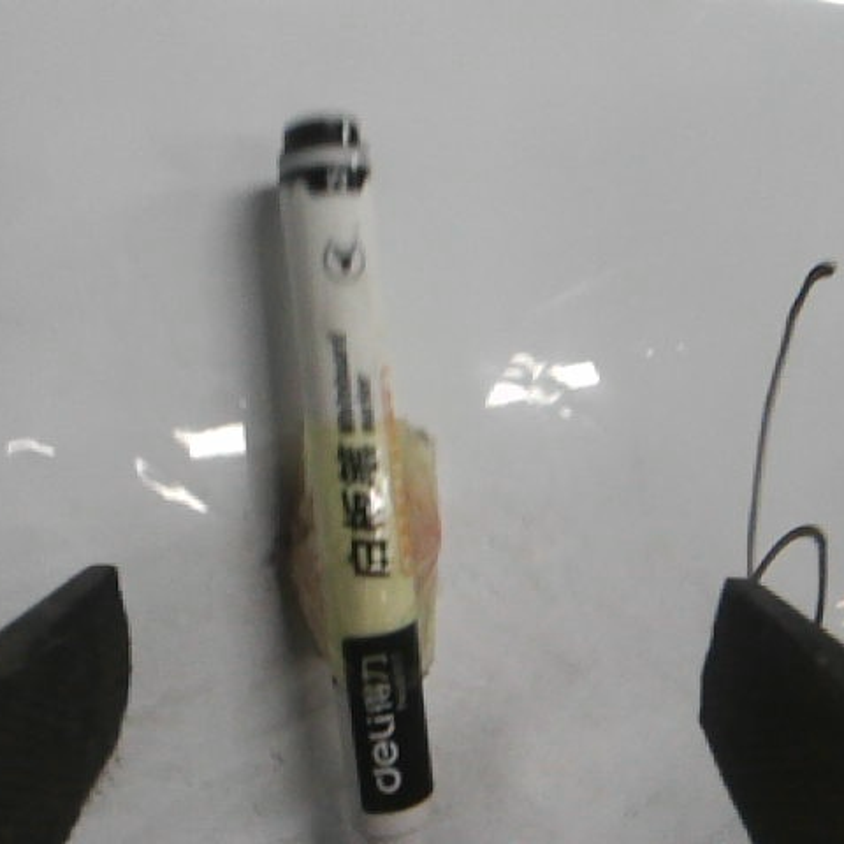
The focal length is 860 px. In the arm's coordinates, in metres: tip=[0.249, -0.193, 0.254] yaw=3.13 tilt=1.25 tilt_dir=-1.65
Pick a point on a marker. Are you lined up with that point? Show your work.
Marker: pixel (356, 530)
Going straight down, the gripper lands at: (370, 754)
Gap right in the image ≈ -0.008 m
Gap up in the image ≈ 0.023 m
Image right, in the arm's axes = (cos(yaw), sin(yaw)) = (cos(3.13), sin(3.13)) = (-1.000, 0.012)
Image up, in the arm's axes = (-sin(yaw), cos(yaw)) = (-0.012, -1.000)
Move = gap right × image right + gap up × image up = -0.008 × (-1.000, 0.012) + 0.023 × (-0.012, -1.000) = (0.008, -0.023) m
Goal = tip + move = (0.249, -0.193) + (0.008, -0.023) = (0.257, -0.216) m
Length of the move = √(0.008² + (-0.023)²) = 0.024 m
Lined up (within 0.02 m)? 0.024 ≥ 0.02, so no
